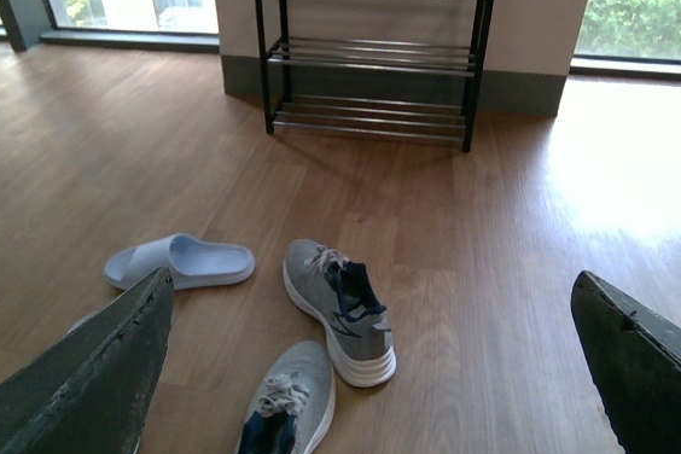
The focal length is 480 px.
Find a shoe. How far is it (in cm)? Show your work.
Location: (329, 285)
Endpoints: (300, 239), (389, 378)
Apparent size = √((389 - 300)² + (378 - 239)²) = 165 px
Actual size ≈ 24.5 cm
Depth = focal length · actual size / apparent size = 480 · 24.5 / 165 = 71.3 cm
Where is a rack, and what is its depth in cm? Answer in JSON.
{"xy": [442, 122], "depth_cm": 129.4}
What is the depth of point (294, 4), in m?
1.29
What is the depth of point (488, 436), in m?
0.59
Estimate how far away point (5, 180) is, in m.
1.04
